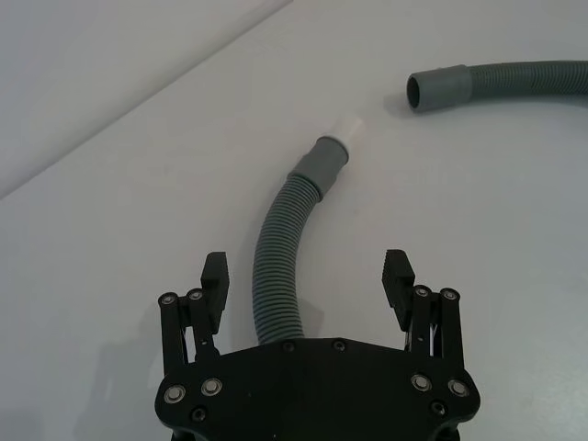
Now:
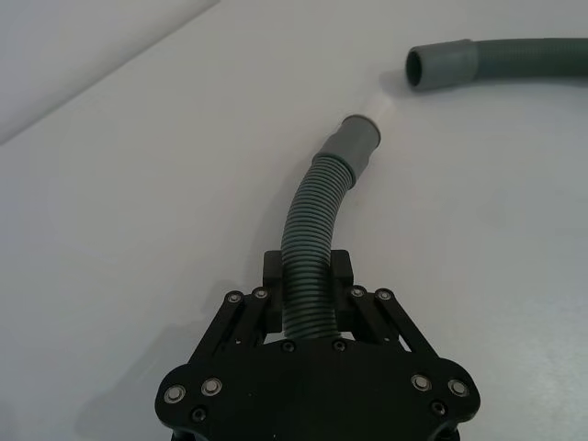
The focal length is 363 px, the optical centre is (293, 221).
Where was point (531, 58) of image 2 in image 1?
[524, 81]
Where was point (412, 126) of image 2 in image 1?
[409, 144]
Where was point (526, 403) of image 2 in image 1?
[493, 390]
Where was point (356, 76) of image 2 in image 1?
[361, 100]
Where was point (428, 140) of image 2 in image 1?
[423, 156]
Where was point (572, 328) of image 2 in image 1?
[545, 328]
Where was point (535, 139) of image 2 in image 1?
[526, 155]
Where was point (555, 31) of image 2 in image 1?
[557, 54]
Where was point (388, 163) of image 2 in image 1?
[384, 178]
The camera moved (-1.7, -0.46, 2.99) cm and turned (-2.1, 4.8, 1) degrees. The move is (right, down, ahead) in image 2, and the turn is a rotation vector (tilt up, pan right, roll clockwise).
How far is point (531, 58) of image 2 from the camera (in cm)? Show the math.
Match in image 1: (524, 81)
Lens distortion: small
Without the rotation = (524, 81) rotated by (2.1, -4.8, -1) degrees = (484, 69)
Disparity in x = 484 - 531 = -47 px
Pixels from centre = 484 - 293 = 191 px
Depth = (focal length * move right - pixels from centre * move ahead) / disparity = (363 * (-1.7) - 191 * 2.99) / (-47) = (-617.1 - 571.09) / (-47) = -1188.19 / (-47) = 25.3 cm
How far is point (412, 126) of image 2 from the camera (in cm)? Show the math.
Match in image 1: (409, 144)
Lens distortion: small
Without the rotation = (409, 144) rotated by (2.1, -4.8, -1) degrees = (376, 130)
Disparity in x = 376 - 412 = -36 px
Pixels from centre = 376 - 293 = 83 px
Depth = (focal length * move right - pixels from centre * move ahead) / disparity = (363 * (-1.7) - 83 * 2.99) / (-36) = (-617.1 - 248.17) / (-36) = -865.27 / (-36) = 24.0 cm
